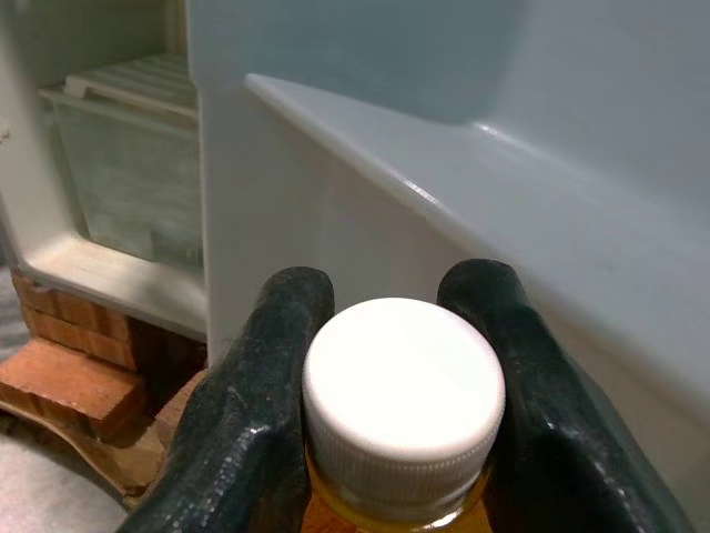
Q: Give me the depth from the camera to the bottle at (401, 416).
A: 5.7 cm
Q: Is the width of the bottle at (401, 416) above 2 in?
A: no
